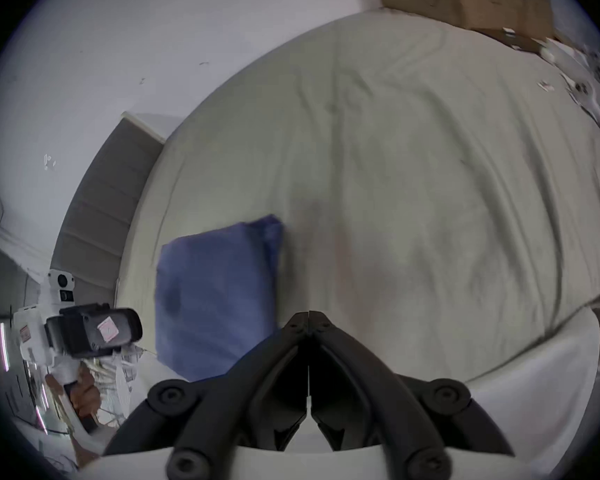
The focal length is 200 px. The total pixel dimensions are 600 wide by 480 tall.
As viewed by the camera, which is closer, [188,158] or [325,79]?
[325,79]

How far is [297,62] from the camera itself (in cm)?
40.6

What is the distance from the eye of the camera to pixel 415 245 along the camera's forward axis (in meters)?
0.146

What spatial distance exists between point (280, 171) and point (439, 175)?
194mm

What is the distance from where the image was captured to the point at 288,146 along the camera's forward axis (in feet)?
0.884

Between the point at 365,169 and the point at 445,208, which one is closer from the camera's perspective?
the point at 445,208

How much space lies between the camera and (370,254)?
0.538 ft

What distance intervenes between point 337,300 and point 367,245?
0.055 m

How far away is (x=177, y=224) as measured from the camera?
0.379 meters

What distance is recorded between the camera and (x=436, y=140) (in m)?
0.159

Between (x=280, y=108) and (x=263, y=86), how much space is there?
0.677 feet

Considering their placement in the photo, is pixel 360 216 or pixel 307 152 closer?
pixel 360 216

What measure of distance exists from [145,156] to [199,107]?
43.2cm

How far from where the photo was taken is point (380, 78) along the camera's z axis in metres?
0.228

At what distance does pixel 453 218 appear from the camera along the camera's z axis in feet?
0.438

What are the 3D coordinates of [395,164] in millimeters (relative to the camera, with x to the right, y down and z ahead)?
(96, -76, 176)

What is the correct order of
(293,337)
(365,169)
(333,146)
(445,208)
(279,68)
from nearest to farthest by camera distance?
(293,337) < (445,208) < (365,169) < (333,146) < (279,68)

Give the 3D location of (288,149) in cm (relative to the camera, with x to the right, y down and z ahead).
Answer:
(-1.8, -13.0, 26.6)

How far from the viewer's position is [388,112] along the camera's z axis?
0.200 metres

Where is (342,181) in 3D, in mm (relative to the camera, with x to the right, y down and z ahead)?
(45, -62, 202)

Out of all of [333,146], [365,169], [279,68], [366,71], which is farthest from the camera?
[279,68]

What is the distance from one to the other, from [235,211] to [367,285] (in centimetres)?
20.8

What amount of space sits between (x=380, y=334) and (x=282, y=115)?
36.0 cm
